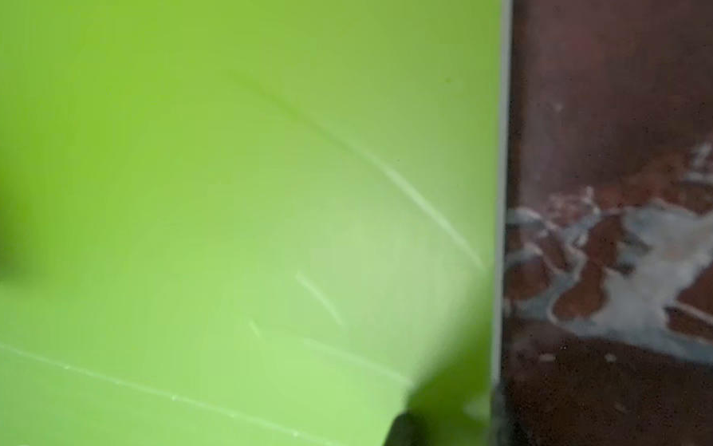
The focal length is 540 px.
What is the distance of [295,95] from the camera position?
89 millimetres

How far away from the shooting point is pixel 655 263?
0.073 metres

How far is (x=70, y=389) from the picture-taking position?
163 millimetres

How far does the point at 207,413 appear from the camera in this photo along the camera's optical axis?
5.42 inches

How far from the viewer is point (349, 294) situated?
0.103 meters

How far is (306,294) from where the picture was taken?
0.353 ft

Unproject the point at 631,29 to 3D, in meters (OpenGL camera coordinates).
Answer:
(0.035, 0.023, -0.062)

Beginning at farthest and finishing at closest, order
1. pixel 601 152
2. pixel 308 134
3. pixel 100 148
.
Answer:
pixel 100 148 > pixel 308 134 > pixel 601 152

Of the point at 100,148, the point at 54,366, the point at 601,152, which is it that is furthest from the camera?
the point at 54,366

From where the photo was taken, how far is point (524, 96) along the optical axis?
0.239 feet

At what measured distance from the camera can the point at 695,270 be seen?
7.0 cm

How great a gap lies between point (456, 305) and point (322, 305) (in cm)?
2.7

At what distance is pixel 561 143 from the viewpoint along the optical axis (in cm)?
7.3

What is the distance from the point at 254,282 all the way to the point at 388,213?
0.034 metres

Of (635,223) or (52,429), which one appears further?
(52,429)

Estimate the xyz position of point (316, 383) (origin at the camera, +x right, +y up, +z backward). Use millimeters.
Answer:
(-7, -29, -117)

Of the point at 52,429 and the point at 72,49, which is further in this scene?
the point at 52,429

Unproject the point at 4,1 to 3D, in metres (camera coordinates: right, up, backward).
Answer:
(-0.066, 0.041, -0.111)

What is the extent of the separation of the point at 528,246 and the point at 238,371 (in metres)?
0.072

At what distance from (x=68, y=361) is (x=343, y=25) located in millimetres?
118

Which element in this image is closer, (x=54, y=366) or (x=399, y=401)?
(x=399, y=401)

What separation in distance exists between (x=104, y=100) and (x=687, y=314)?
10.6 centimetres
